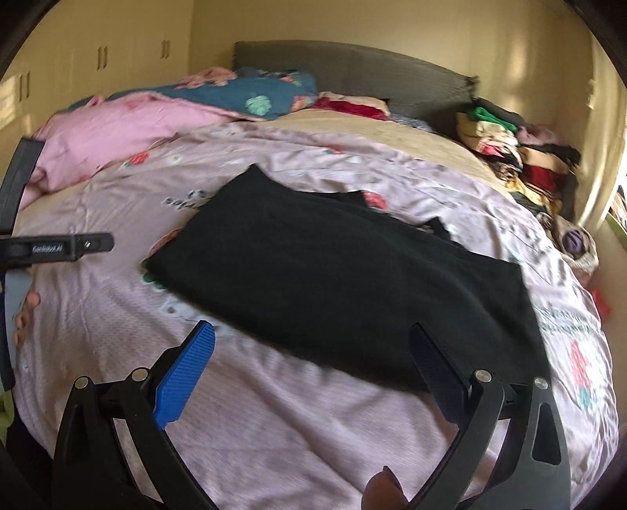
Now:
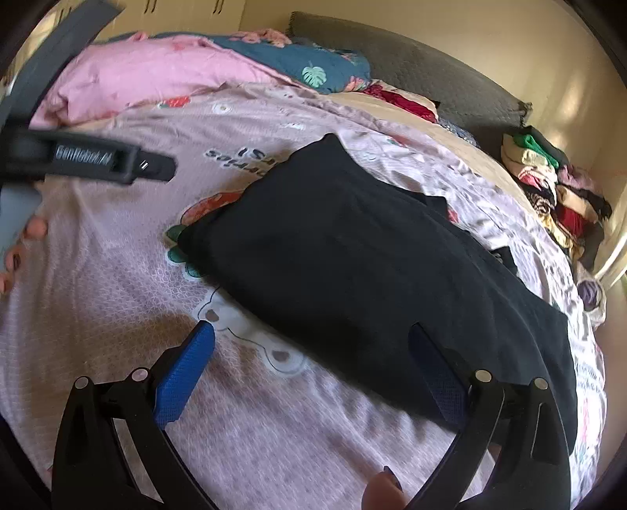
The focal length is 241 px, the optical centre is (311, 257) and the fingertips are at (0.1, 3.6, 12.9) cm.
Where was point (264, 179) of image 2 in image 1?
[197, 214]
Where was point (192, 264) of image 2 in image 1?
[159, 281]
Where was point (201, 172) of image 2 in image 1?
[162, 217]
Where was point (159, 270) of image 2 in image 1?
[137, 288]
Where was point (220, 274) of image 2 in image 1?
[176, 284]
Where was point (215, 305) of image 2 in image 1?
[173, 303]
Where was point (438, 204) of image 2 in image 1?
[355, 197]
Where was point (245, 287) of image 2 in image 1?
[194, 290]
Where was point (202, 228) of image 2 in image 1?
[159, 255]
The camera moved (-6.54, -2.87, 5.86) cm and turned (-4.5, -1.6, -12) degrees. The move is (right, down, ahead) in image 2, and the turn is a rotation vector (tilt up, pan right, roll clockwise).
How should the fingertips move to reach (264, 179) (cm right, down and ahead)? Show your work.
Match in image 1: (197, 214)
Lens distortion: too large to triangulate
Depth by eye ≈ 17.4 cm
Right of the camera ≈ -3.6 cm
Down from the camera ≈ -5.9 cm
Offset = (right, down, depth) - fingertips = (-3.6, -5.9, 17.4) - (0.1, 3.6, 12.9) = (-3.7, -9.5, 4.5) cm
Between the fingers? no
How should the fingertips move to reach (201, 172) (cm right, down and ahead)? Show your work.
Match in image 1: (162, 217)
Lens distortion: too large to triangulate
Depth by eye ≈ 22.4 cm
Right of the camera ≈ -11.6 cm
Down from the camera ≈ -9.0 cm
Offset = (right, down, depth) - fingertips = (-11.6, -9.0, 22.4) - (0.1, 3.6, 12.9) = (-11.7, -12.6, 9.5) cm
Between the fingers? no
